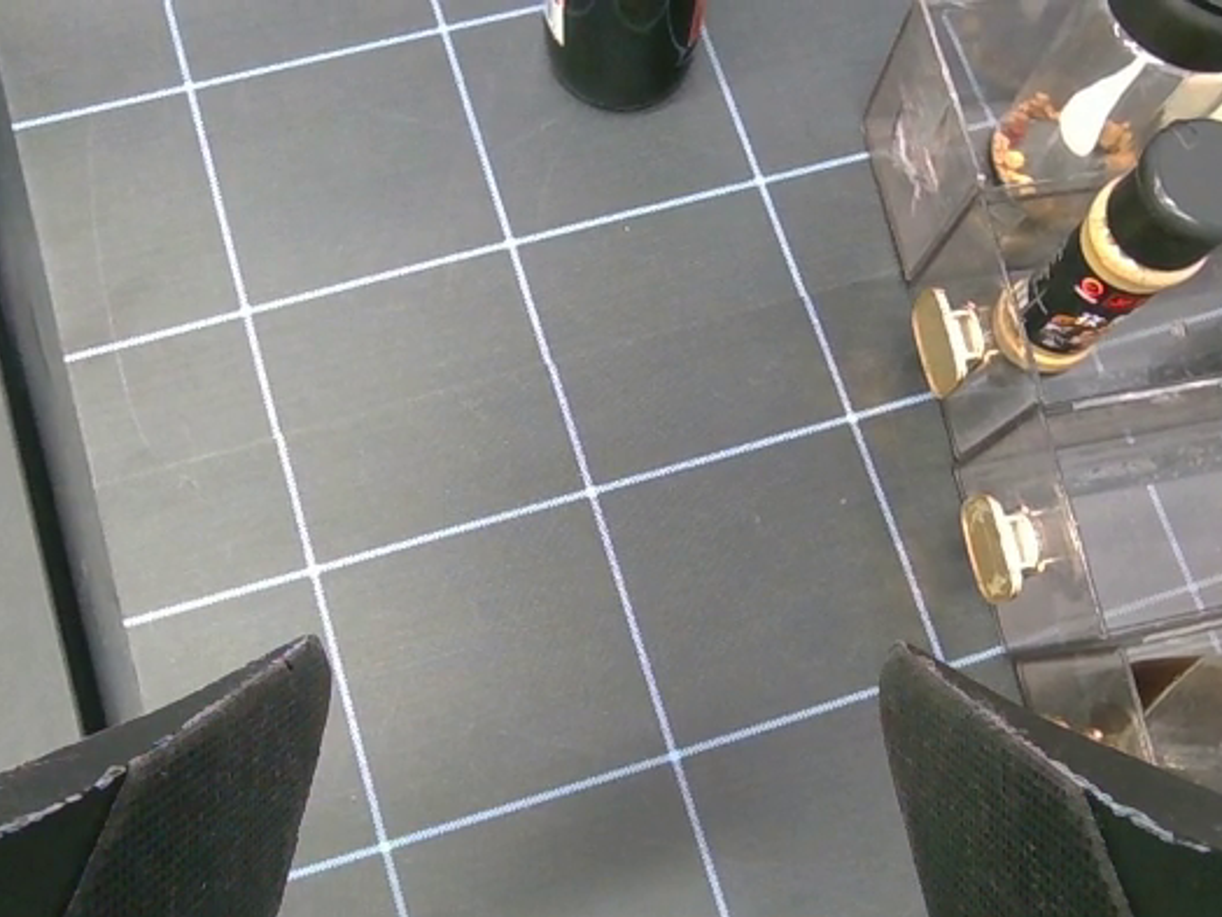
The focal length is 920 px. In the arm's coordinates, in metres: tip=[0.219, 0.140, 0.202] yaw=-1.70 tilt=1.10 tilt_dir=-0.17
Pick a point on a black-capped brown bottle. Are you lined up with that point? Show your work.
Black-capped brown bottle: at (621, 52)
Where the gripper would land, going straight down: (566, 724)
Error right in the picture ≈ 0.016 m
Error up in the picture ≈ 0.254 m
Picture right, in the arm's axes = (cos(yaw), sin(yaw)) = (cos(-1.70), sin(-1.70)) = (-0.129, -0.992)
Picture up, in the arm's axes = (-sin(yaw), cos(yaw)) = (0.992, -0.129)
Move = error right * picture right + error up * picture up = 0.016 * (-0.129, -0.992) + 0.254 * (0.992, -0.129) = (0.250, -0.049) m
Goal = tip + move = (0.219, 0.140) + (0.250, -0.049) = (0.469, 0.091) m
Length of the move = sqrt(0.250^2 + (-0.049)^2) = 0.255 m
Lined up (within 0.02 m)? 0.255 >= 0.02, so no
